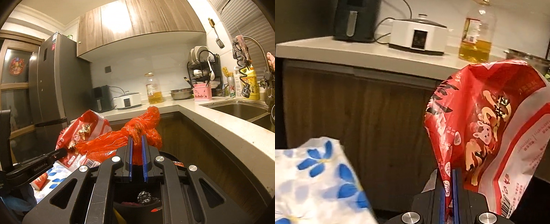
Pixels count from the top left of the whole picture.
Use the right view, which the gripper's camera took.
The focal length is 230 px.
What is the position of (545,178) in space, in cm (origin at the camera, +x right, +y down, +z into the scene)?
(39.5, 20.2, 56.9)

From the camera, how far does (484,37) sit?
3.351ft

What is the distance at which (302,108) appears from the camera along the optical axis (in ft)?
2.751

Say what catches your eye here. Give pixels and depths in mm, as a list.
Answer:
- flowered tablecloth (297,180): 362 mm

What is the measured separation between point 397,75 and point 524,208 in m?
0.582

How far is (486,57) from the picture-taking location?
1.052 meters

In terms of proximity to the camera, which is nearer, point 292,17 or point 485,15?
point 292,17

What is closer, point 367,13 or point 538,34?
point 367,13

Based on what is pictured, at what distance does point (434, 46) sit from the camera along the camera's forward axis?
0.977 m

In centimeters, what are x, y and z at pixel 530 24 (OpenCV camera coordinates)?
(69.7, -54.5, 116.5)

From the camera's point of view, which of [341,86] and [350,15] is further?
[350,15]

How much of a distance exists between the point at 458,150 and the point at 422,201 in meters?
0.043

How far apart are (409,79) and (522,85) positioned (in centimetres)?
62.3

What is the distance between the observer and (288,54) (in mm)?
748

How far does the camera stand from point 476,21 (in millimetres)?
985

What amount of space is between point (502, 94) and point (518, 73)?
21mm

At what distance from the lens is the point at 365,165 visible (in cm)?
90.4

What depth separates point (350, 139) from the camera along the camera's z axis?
0.868 meters
